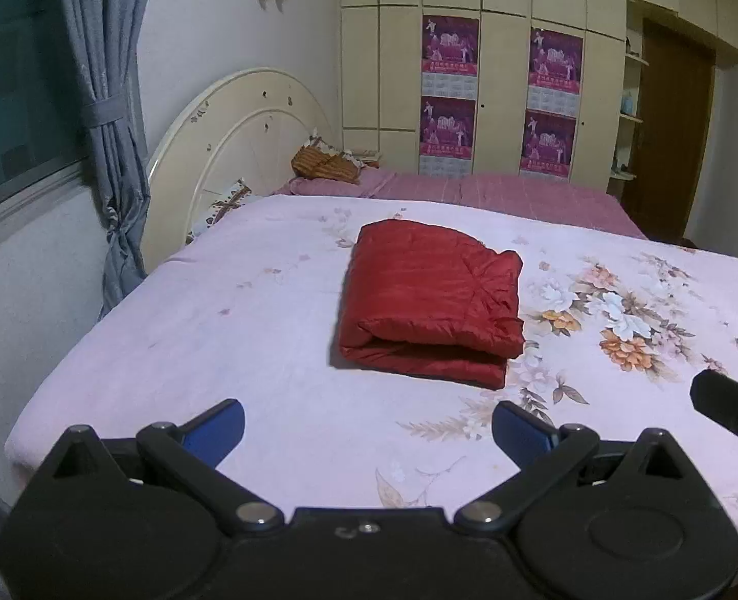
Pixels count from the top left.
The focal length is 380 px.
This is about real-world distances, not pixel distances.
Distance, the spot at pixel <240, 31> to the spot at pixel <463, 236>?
~58 in
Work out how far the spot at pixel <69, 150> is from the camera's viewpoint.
~29 in
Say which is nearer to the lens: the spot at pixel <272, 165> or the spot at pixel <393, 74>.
The spot at pixel <272, 165>
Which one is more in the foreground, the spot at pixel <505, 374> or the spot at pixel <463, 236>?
The spot at pixel <505, 374>
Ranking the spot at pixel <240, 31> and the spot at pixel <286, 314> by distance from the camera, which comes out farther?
The spot at pixel <240, 31>
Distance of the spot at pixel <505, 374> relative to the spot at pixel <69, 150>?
~45 in
